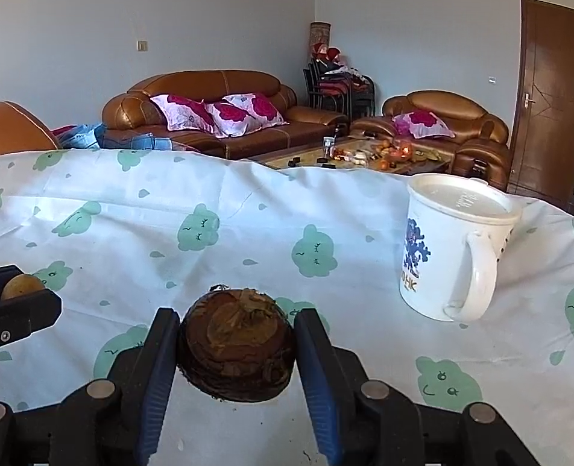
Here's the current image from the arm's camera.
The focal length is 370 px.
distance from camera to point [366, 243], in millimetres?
It's about 361 millimetres away.
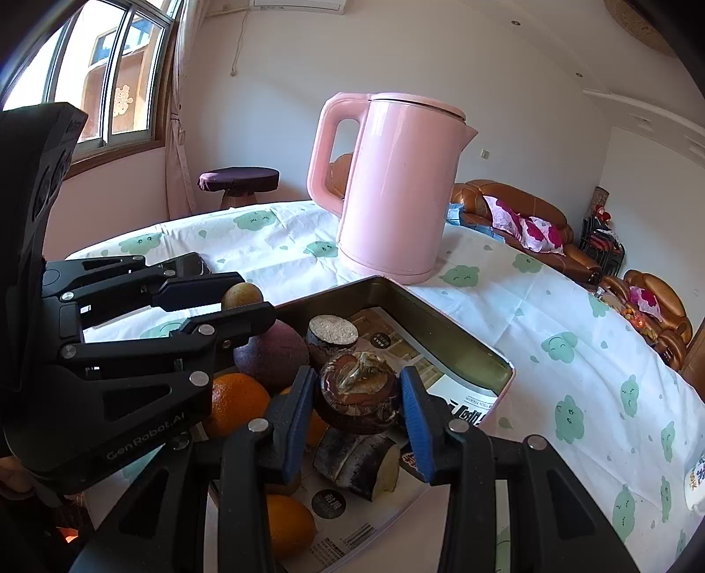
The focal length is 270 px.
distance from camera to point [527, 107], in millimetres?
It's about 1974 millimetres away.
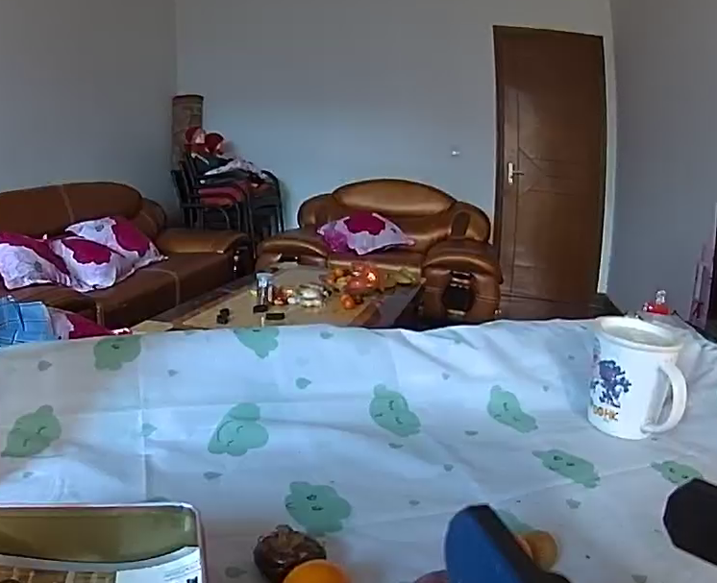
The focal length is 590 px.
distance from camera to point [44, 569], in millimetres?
It's about 272 millimetres away.
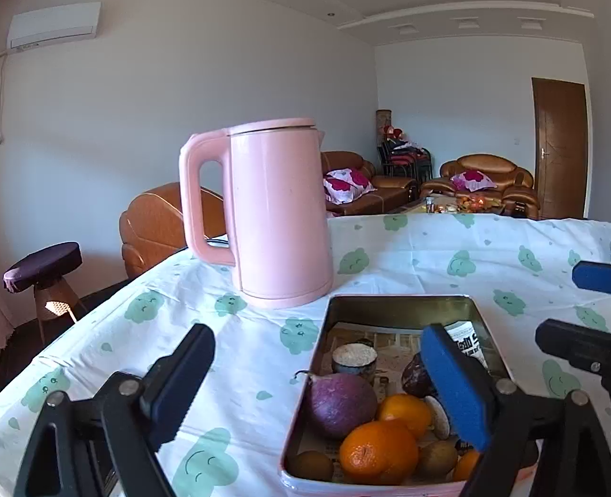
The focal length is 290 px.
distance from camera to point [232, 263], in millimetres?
It's about 367 millimetres away.
